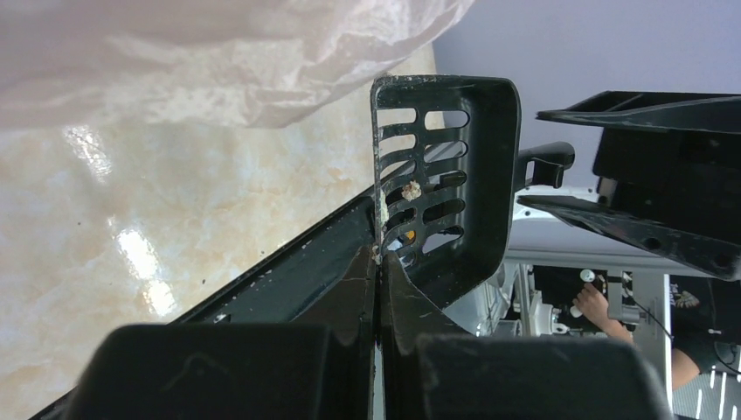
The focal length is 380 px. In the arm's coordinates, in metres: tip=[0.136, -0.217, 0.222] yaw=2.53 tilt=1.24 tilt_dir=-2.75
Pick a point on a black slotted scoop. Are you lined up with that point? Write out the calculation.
Black slotted scoop: at (443, 197)
Going straight down, the gripper lands at: (121, 245)
Error right in the image ≈ 0.058 m
Error up in the image ≈ 0.029 m
Image right, in the arm's axes = (cos(yaw), sin(yaw)) = (cos(2.53), sin(2.53)) = (-0.819, 0.574)
Image up, in the arm's axes = (-sin(yaw), cos(yaw)) = (-0.574, -0.819)
Move = error right · image right + error up · image up = 0.058 · (-0.819, 0.574) + 0.029 · (-0.574, -0.819) = (-0.064, 0.010) m
Target = tip + move = (0.136, -0.217) + (-0.064, 0.010) = (0.072, -0.207) m
Distance to move = √((-0.064)² + 0.010²) = 0.065 m
Lined up (within 0.02 m)? 0.065 ≥ 0.02, so no
